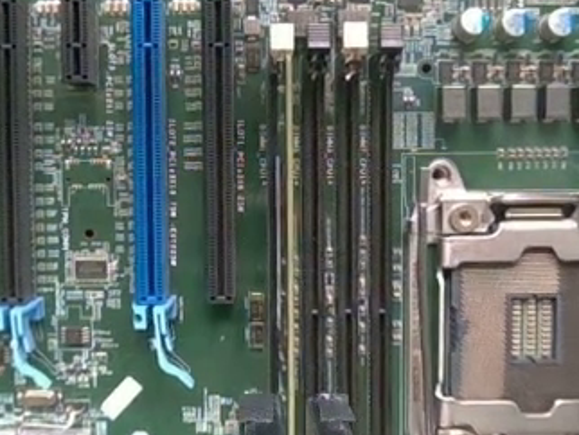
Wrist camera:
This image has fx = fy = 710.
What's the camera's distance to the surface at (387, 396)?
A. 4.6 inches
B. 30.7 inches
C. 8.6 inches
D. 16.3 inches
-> C.
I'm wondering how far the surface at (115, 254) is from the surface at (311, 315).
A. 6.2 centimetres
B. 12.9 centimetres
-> A.
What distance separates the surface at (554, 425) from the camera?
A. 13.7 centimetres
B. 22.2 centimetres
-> B.
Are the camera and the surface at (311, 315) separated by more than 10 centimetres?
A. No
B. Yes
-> B.
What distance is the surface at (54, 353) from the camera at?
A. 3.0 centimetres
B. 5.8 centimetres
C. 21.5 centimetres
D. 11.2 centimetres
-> C.
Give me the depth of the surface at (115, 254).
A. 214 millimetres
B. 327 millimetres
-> A.
